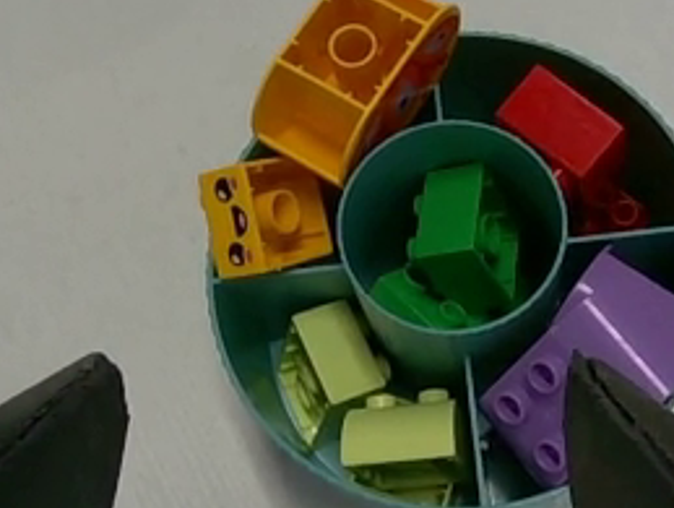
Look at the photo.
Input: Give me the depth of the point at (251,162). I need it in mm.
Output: approx. 292 mm
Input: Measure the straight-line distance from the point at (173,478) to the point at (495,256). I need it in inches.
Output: approx. 6.4 in
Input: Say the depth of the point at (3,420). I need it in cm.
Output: approx. 11.9 cm
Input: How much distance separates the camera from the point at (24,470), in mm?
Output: approx. 110 mm
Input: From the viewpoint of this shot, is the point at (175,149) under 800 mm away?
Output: yes
